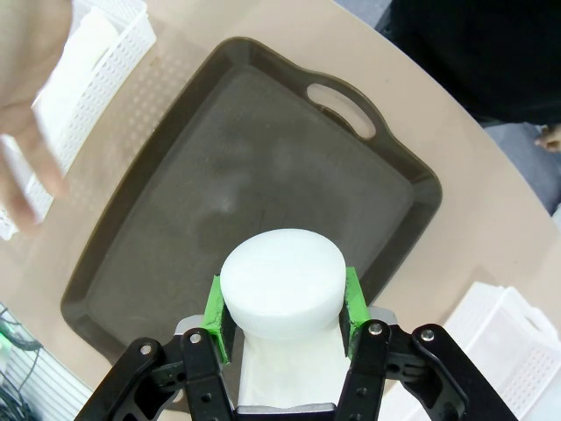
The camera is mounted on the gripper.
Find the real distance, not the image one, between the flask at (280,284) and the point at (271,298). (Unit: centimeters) 0.7 centimeters.
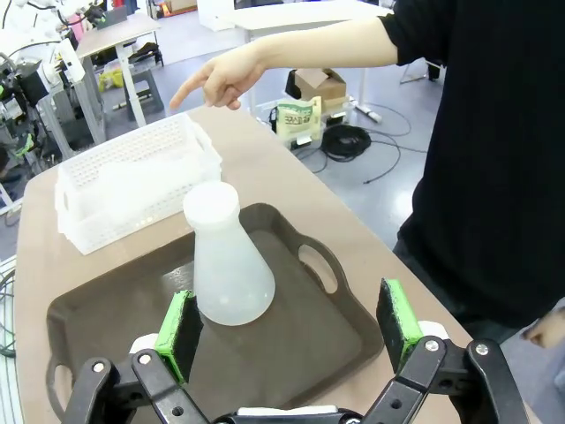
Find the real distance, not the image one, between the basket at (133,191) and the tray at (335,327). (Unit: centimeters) 35.5 centimeters.
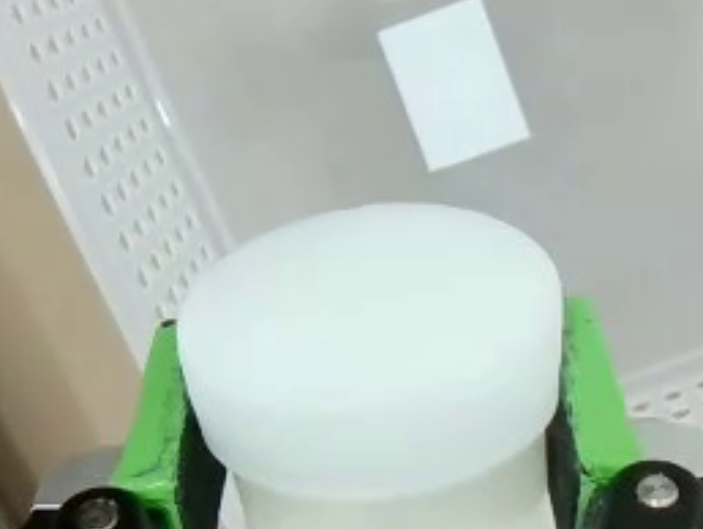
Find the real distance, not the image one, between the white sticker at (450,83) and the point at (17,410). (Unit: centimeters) 21.1 centimeters.
